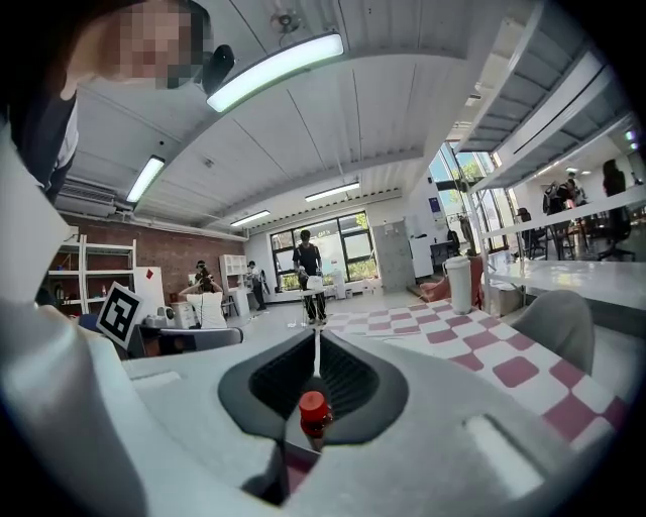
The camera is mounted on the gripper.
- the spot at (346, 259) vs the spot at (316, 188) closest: The spot at (316, 188).
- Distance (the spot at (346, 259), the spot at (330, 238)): 76 centimeters.
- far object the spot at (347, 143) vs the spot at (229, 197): The spot at (229, 197).
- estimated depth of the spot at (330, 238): 445 centimeters.
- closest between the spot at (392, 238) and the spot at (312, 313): The spot at (312, 313).
